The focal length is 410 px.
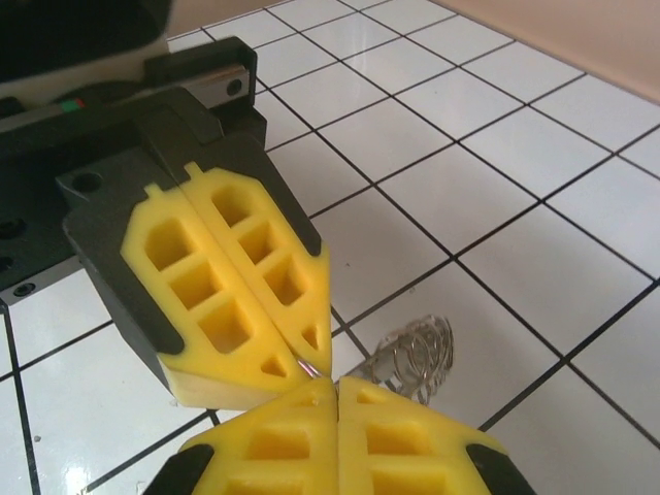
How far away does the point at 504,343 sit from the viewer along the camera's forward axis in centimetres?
26.4

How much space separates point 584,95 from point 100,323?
0.50 metres

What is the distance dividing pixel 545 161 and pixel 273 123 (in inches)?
10.48

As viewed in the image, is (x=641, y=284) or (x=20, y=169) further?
(x=641, y=284)

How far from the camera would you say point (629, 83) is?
17.15 inches

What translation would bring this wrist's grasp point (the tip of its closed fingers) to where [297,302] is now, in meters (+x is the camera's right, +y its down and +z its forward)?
(-0.010, -0.022, 0.010)

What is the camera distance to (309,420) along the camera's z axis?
0.234 feet

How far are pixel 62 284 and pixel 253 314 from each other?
28.6 cm

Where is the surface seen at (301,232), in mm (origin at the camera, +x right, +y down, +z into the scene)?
(-8, -5, 110)

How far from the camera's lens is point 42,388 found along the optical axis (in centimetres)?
26.2

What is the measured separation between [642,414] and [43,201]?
304mm

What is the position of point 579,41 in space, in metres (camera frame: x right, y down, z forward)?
(0.291, -0.245, 0.471)

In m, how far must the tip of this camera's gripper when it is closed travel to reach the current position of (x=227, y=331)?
0.03

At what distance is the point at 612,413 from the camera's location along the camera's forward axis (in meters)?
0.23

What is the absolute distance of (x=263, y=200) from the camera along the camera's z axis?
10.8cm

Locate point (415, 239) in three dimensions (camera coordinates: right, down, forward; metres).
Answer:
(0.067, -0.009, 0.321)

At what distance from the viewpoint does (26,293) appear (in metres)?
0.12

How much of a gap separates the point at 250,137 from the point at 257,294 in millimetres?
44

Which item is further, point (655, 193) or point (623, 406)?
point (655, 193)

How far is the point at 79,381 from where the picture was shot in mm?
264

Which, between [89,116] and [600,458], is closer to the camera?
[89,116]

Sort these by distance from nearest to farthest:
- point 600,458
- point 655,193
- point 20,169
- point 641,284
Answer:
point 20,169, point 600,458, point 641,284, point 655,193

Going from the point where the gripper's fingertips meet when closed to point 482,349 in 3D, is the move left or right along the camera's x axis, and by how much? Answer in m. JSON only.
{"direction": "right", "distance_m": 0.097}

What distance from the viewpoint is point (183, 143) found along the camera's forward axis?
0.344ft

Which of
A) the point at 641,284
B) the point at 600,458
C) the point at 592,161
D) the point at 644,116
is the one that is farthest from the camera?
the point at 644,116

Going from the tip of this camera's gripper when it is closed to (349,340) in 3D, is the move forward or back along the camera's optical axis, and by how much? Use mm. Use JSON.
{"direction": "forward", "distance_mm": 179}

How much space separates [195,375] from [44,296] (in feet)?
0.94
